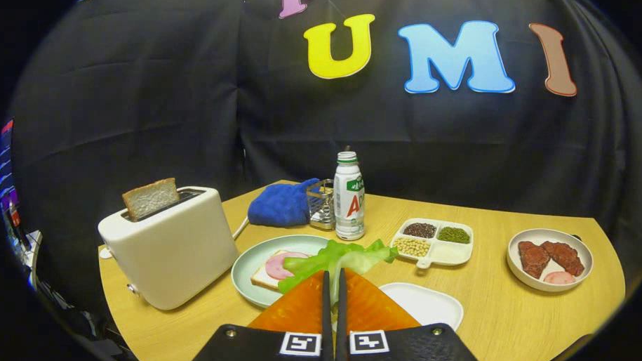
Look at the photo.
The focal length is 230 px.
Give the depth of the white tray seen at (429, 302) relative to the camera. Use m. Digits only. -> 0.260
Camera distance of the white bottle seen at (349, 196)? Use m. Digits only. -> 0.448
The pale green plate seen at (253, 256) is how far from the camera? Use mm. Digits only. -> 409
